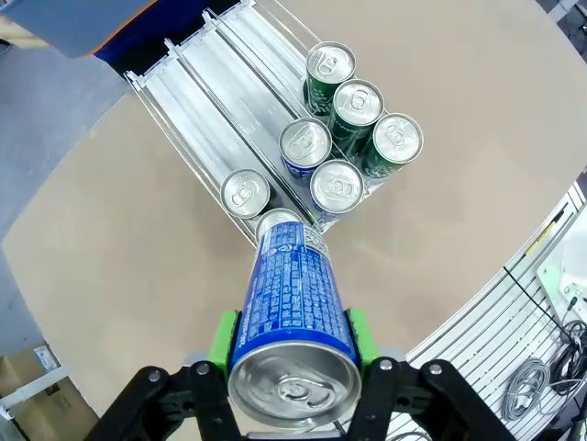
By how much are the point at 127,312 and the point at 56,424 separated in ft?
4.35

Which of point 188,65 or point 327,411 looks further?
point 188,65

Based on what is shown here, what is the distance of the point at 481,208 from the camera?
44.2 centimetres

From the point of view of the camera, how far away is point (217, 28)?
461mm

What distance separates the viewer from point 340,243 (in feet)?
1.48

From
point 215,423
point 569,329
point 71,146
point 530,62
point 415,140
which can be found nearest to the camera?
point 215,423

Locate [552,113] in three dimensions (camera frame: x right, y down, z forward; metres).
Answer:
(0.460, -0.197, 0.439)

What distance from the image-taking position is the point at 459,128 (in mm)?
446

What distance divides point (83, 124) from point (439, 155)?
5.482 ft

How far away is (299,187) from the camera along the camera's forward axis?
44.5 cm

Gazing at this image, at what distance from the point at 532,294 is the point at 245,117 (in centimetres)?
66.0

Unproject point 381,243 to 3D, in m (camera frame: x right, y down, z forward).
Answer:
(0.119, 0.027, 0.448)

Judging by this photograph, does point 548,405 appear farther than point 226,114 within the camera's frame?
Yes

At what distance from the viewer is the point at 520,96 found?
443 millimetres

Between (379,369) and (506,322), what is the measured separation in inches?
25.19

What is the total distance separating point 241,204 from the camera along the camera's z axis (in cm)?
33.1

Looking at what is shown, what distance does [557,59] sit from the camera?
44.1 centimetres

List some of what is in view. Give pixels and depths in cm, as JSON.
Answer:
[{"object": "blue-and-white can", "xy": [292, 286], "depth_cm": 13.5}, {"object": "dispenser", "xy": [206, 110], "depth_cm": 45.8}]
